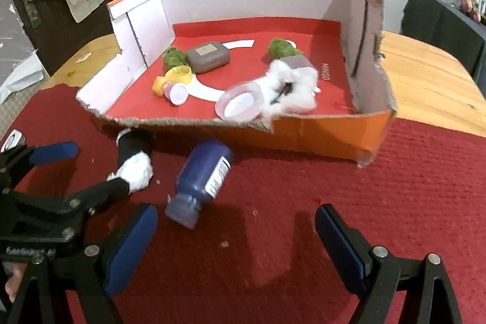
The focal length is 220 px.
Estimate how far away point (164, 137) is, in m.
0.186
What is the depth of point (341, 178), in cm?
13.8
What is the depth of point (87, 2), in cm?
84.6
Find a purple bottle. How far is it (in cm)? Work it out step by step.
Pixel: (202, 176)
Edge pixels: (178, 222), (220, 142)
Apparent size = sqrt((220 - 178)^2 + (222 - 142)^2) = 90 px
Actual size: about 5.7 cm
Depth = focal length * actual size / apparent size = 220 * 5.7 / 90 = 13.9 cm
